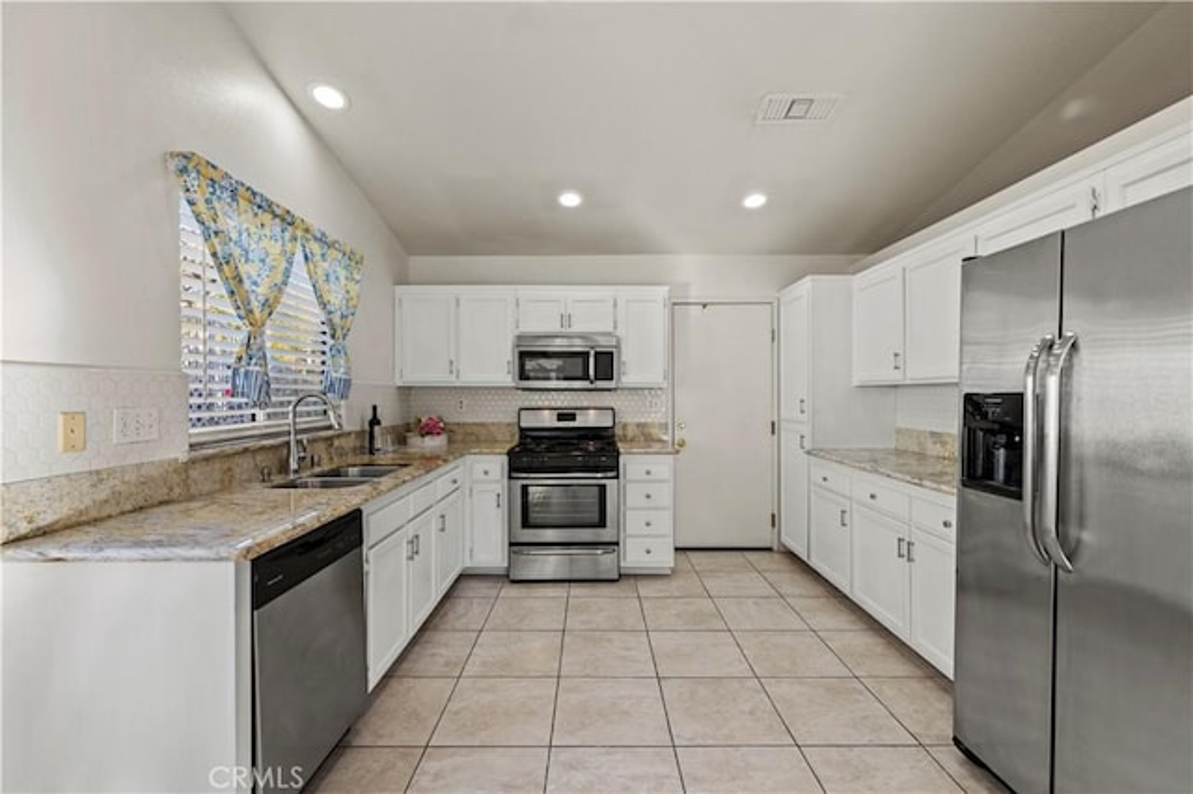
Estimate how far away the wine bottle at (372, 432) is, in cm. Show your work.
Edges: (374, 404), (373, 454)
Physical size ≈ 33.0 cm
Size in the image = √((374 − 373)² + (454 − 404)²) = 50 px
Focal length ≈ 600 px
Distance = focal length × physical size ÷ size in the image = 600 × 33.0 ÷ 50 = 396.0 cm
